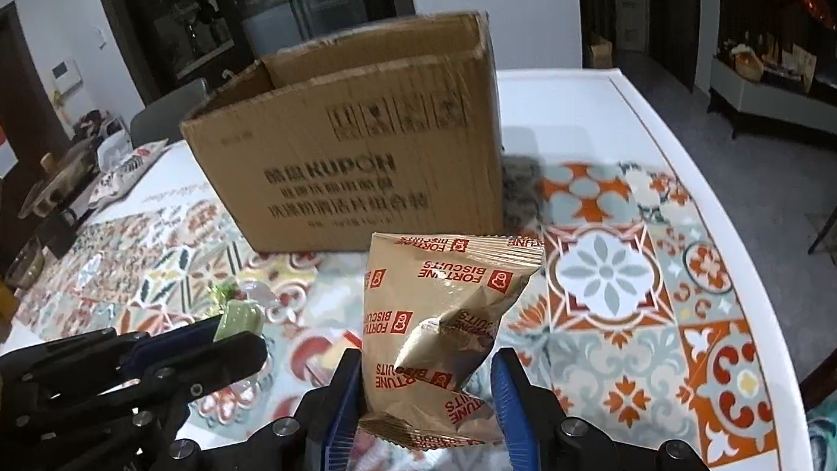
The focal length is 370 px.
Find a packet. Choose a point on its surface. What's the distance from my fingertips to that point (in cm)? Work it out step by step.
Where the fingertips would meet: at (431, 360), depth: about 12.9 cm
Packet: at (438, 296), depth: about 9.9 cm
Forward = object depth - fingertip depth = 9.9 - 12.9 = -3.0 cm
Right of the fingertips: about 0.1 cm
Down from the fingertips: about -2.6 cm
Total distance = sqrt(forward^2 + right^2 + down^2) = sqrt((-3.0)^2 + 0.1^2 + (-2.6)^2) = 4.0 cm
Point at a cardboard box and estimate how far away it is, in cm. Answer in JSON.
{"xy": [342, 138], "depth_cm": 21.4}
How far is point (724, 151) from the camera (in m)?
1.413
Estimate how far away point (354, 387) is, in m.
0.095
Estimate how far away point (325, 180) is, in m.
0.244
